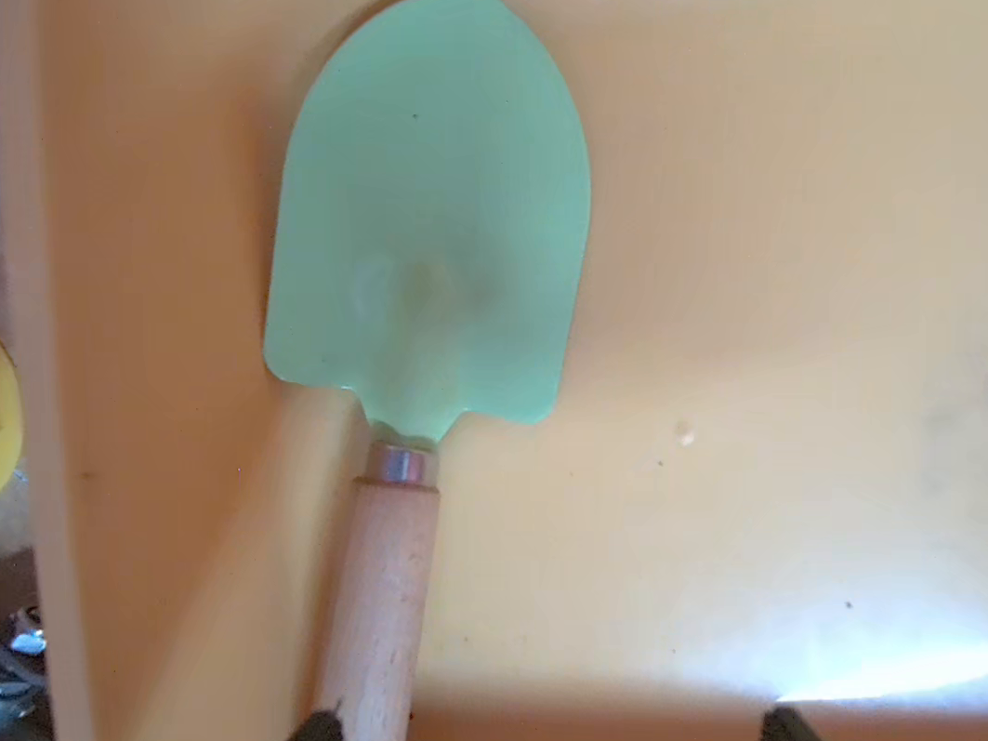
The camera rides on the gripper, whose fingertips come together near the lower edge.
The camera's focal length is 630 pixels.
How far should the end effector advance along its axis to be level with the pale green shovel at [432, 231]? 8.0 cm
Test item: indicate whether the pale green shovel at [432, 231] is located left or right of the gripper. left
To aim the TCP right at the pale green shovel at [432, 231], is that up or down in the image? up
